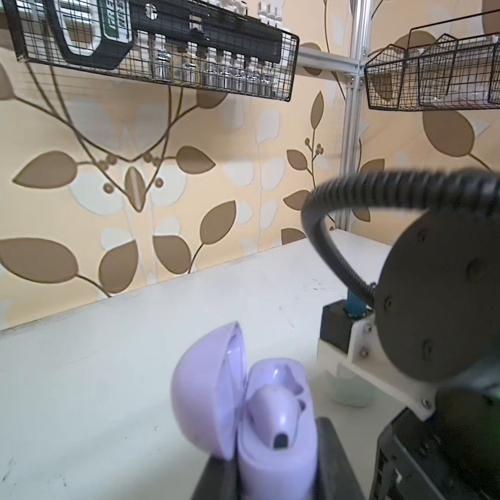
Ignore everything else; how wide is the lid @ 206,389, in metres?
0.020 metres
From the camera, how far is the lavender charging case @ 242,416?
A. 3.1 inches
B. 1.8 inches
A
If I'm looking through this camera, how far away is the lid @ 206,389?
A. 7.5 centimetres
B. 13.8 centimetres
A
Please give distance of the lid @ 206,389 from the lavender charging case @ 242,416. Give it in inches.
0.5 inches
